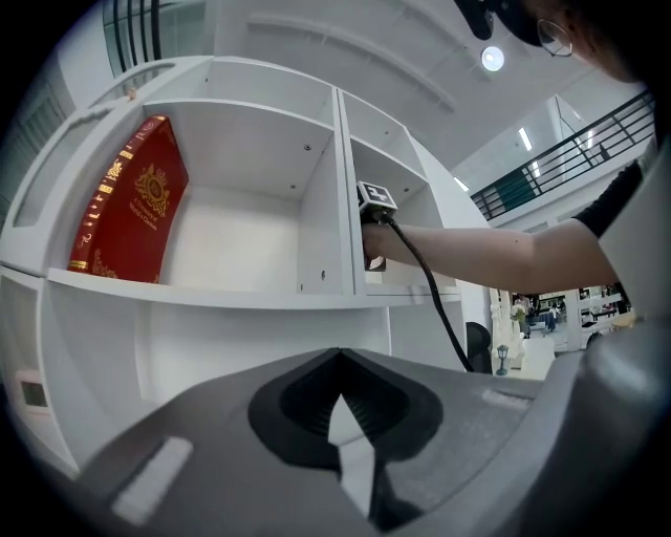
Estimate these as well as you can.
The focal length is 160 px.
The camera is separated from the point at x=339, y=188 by 20.9 centimeters.
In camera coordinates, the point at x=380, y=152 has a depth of 29.1 centimeters.
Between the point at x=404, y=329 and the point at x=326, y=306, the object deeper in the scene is the point at x=404, y=329.
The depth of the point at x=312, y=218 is 30.3 centimeters.
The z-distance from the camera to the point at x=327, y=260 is 21.8 centimeters.
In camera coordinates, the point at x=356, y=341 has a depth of 44.1 centimeters.
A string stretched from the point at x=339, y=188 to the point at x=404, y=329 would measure 42.1 centimeters.
